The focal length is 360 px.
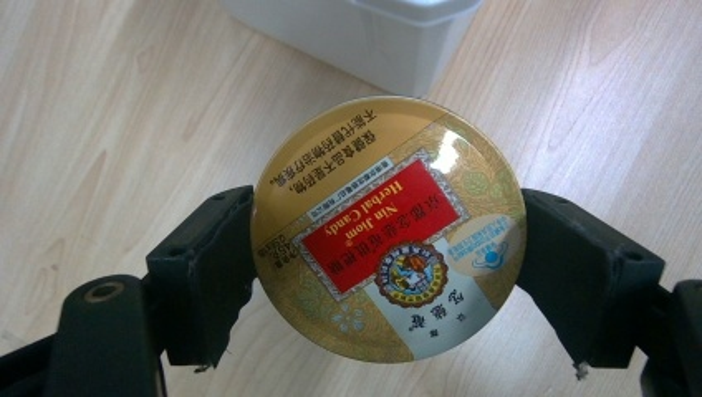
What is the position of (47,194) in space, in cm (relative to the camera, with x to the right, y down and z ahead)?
(-22.8, -0.3, 26.8)

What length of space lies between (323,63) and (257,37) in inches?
2.06

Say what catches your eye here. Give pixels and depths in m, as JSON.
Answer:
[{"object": "round gold candy tin", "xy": [389, 227], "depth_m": 0.086}, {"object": "wooden worktop", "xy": [100, 106], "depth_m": 0.265}]

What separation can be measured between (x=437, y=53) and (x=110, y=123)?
0.782ft

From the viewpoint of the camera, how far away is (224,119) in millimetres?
252

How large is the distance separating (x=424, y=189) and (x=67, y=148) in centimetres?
29.6

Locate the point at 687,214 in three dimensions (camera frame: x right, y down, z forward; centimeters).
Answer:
(20.0, 0.9, 21.2)

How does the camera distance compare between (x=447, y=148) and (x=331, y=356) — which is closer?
(x=447, y=148)

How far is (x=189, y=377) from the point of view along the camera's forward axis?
0.248 meters

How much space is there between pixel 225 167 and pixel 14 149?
0.566 ft

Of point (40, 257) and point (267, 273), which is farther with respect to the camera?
point (40, 257)

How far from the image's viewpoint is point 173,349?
7.0cm

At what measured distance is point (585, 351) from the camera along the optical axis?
0.072m

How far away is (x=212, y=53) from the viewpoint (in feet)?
0.837

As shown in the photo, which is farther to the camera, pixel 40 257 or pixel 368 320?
pixel 40 257

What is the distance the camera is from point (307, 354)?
0.238 meters

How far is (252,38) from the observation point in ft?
0.826

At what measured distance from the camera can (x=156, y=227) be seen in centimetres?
25.6
